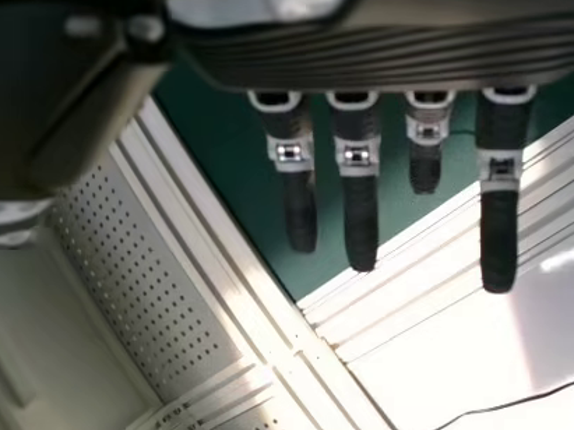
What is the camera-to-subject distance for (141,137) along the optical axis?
82.4 cm

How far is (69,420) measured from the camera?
0.815 meters

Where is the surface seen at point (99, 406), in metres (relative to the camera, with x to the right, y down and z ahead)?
(-0.336, 0.330, 0.870)

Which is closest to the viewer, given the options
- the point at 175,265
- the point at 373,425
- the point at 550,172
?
the point at 550,172

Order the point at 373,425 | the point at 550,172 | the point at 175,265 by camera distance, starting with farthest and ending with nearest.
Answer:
the point at 175,265 → the point at 373,425 → the point at 550,172

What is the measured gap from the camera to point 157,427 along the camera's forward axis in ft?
2.927

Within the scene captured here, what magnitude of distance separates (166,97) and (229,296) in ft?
1.041

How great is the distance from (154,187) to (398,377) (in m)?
0.472

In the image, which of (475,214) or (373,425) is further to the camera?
(373,425)

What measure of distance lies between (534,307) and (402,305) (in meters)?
0.171

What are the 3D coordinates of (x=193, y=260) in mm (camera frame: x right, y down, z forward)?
(-148, 70, 823)

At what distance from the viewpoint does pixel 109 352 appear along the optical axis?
0.954 metres

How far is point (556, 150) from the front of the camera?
0.525 metres

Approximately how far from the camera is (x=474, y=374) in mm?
640

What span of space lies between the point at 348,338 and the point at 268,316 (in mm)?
124

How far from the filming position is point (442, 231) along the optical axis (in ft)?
2.029

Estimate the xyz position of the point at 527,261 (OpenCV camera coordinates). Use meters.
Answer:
(0.282, 0.055, 0.574)

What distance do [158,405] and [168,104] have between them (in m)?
0.549

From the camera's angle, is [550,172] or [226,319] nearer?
[550,172]

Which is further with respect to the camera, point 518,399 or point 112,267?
point 112,267

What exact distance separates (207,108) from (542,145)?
462mm

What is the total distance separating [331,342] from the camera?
0.741 metres

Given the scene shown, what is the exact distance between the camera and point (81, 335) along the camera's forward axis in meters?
0.938
